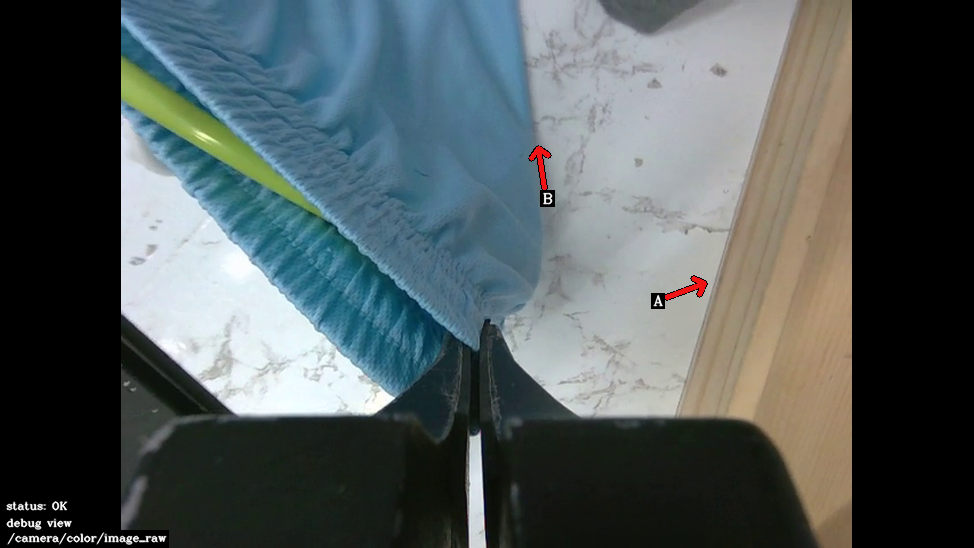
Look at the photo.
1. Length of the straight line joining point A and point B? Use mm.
138 millimeters
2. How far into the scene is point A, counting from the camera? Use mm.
289 millimeters
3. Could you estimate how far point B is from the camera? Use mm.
278 millimeters
